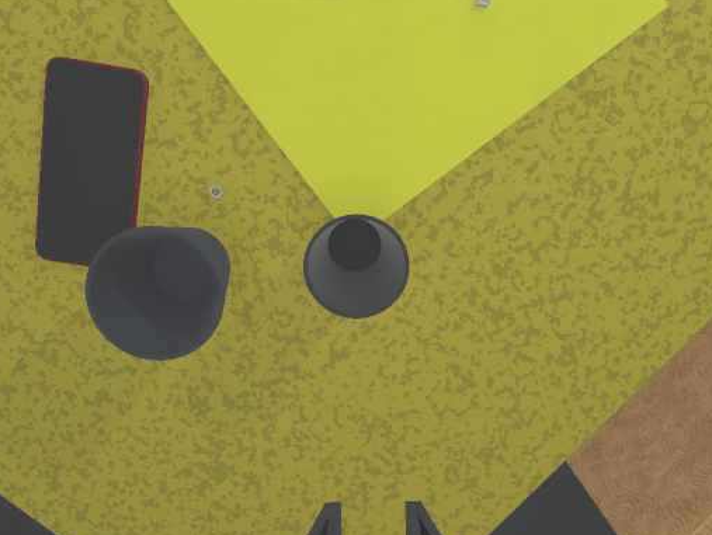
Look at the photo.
[request] how far away is the spot at pixel (160, 169) from the camera in this shot
Report lengths in mm. Just the number.
[reply] 500
[request] From the camera's point of view, is the cup seen at (356, 266) more than 230 millimeters away?
[reply] yes
[request] What distance is the spot at pixel (266, 68) from the camera at, in mm? Just the number.
[reply] 484
[request] Quick one: depth of the phone seen at (89, 157), in mm? Just the number.
[reply] 489
